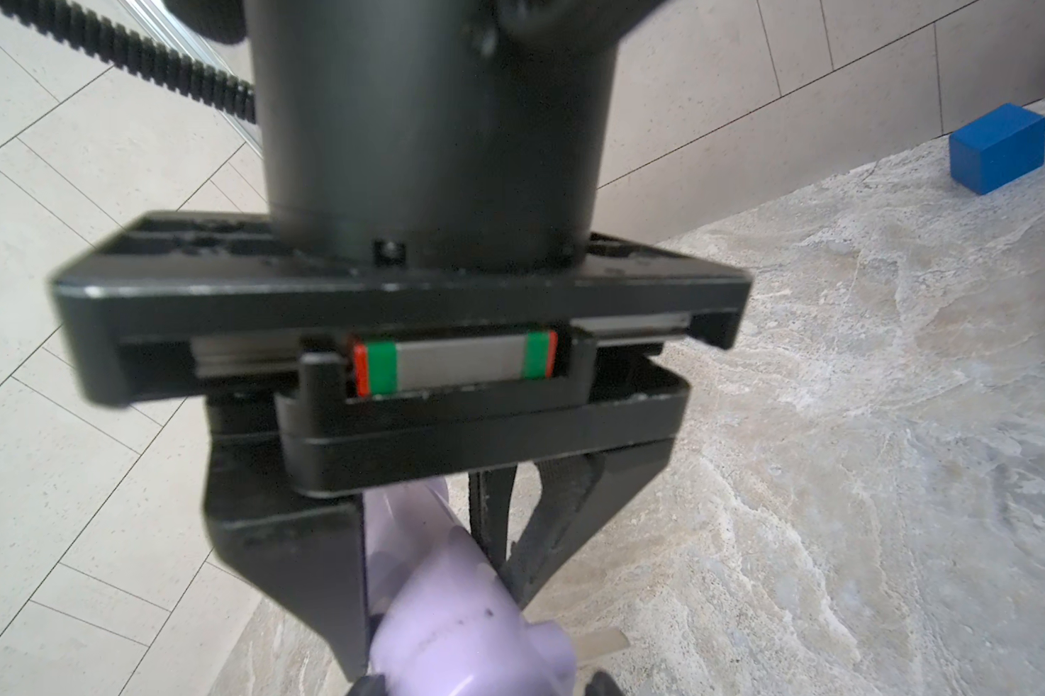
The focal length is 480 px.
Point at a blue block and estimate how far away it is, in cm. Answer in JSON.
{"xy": [999, 145], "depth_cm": 27.5}
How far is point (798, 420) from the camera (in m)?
0.283
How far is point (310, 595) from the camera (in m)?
0.086
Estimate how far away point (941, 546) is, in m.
0.210
